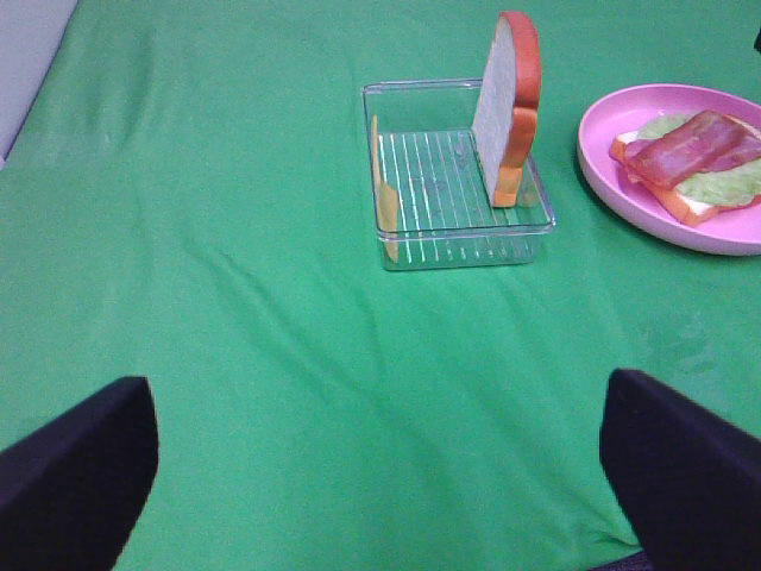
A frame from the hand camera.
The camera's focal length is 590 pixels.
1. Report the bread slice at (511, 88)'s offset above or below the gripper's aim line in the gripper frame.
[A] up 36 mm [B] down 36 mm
[A]
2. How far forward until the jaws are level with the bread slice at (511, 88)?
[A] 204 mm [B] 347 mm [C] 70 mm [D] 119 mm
[B]
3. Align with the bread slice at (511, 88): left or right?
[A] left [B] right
[B]
